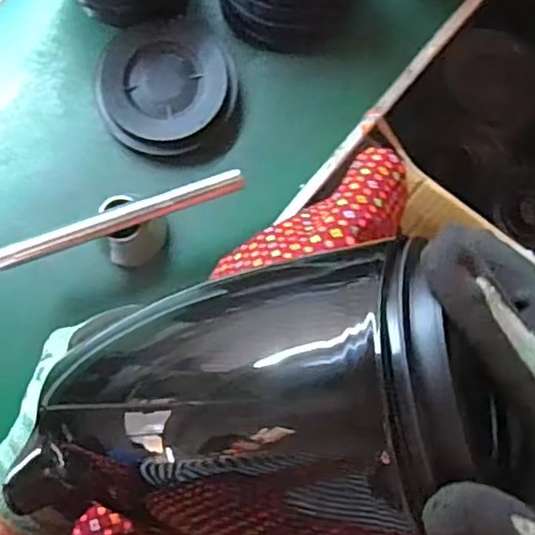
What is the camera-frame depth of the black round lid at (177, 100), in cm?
55.9
